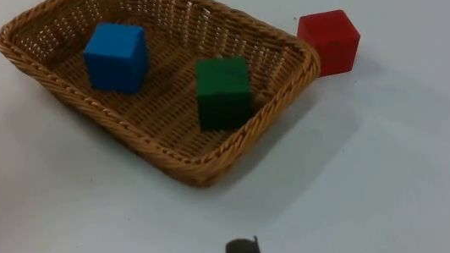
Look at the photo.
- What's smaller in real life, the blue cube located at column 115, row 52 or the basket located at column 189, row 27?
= blue cube
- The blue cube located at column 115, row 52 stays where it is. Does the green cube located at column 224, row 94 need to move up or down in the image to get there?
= up
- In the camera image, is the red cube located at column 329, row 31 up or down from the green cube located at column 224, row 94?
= up
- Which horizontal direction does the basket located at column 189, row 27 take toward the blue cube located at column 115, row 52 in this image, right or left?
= left
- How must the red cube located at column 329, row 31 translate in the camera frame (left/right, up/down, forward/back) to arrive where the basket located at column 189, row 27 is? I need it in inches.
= 5.8 left, 0.5 up, 1.6 forward
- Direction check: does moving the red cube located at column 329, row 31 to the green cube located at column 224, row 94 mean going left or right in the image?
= left
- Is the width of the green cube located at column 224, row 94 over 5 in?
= No
